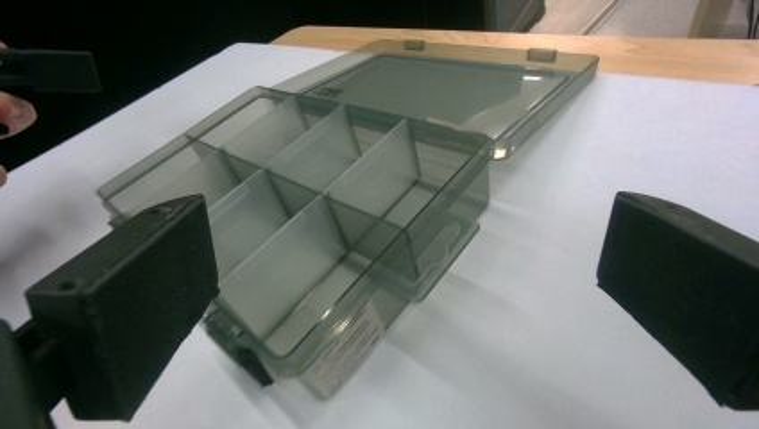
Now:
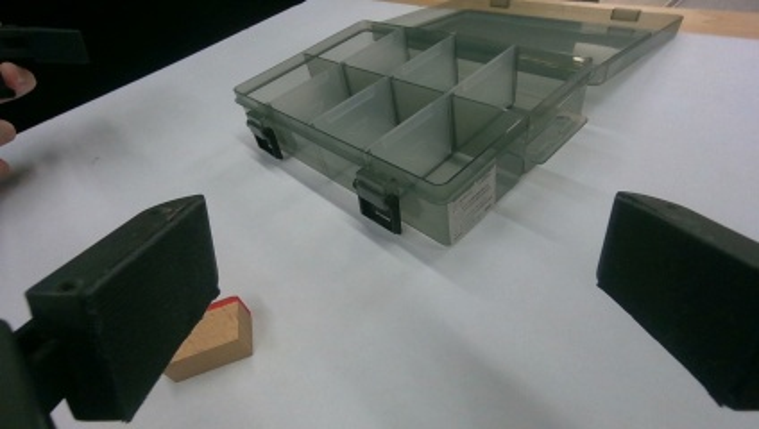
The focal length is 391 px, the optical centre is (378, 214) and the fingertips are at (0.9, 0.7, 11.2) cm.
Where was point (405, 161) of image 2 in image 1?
[280, 279]
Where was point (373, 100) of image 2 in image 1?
[250, 198]
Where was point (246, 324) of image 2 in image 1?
out of view
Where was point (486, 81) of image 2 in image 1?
[371, 169]
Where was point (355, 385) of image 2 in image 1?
out of view
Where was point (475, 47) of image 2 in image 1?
[369, 118]
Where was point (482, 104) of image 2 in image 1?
[357, 211]
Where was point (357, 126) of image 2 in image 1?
[232, 231]
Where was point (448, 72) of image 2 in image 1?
[343, 148]
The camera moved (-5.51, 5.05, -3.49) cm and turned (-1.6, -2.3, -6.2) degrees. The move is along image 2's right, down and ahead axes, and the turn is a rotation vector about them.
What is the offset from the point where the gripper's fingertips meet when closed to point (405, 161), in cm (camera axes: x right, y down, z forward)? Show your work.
Match in image 1: (280, 279)
Lens distortion: small
Corrected for the turn = (280, 279) rotated by (1.6, 2.3, 6.2) degrees = (291, 257)
Shift in x = 291 - 405 = -114 px
Pixels from centre = 291 - 378 = -87 px
Depth = (focal length * move right - pixels from centre * move ahead) / shift = (391 * (-5.51) - (-87) * (-3.49)) / (-114) = (-2154.41 - 303.63) / (-114) = -2458.04 / (-114) = 21.6 cm
Right of the camera = (x - centre x) * depth / focal length = (405 - 378) * 21.6 / 391 = 1.5 cm
Down from the camera = (y - centre y) * depth / focal length = (161 - 214) * 21.6 / 391 = -2.9 cm
Offset = (right, down, depth) - fingertips = (1.5, -2.9, 21.6) - (0.9, 0.7, 11.2) = (0.6, -3.6, 10.4) cm
Between the fingers? no
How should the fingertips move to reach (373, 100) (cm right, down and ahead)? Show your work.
Match in image 1: (250, 198)
Lens distortion: small
Corrected for the turn = (250, 198) rotated by (1.6, 2.3, 6.2) degrees = (270, 175)
Shift in x = 270 - 373 = -103 px
Pixels from centre = 270 - 378 = -108 px
Depth = (focal length * move right - pixels from centre * move ahead) / shift = (391 * (-5.51) - (-108) * (-3.49)) / (-103) = (-2154.41 - 376.92) / (-103) = -2531.33 / (-103) = 24.6 cm
Right of the camera = (x - centre x) * depth / focal length = (373 - 378) * 24.6 / 391 = -0.3 cm
Down from the camera = (y - centre y) * depth / focal length = (100 - 214) * 24.6 / 391 = -7.2 cm
Offset = (right, down, depth) - fingertips = (-0.3, -7.2, 24.6) - (0.9, 0.7, 11.2) = (-1.2, -7.9, 13.4) cm
Between the fingers? no
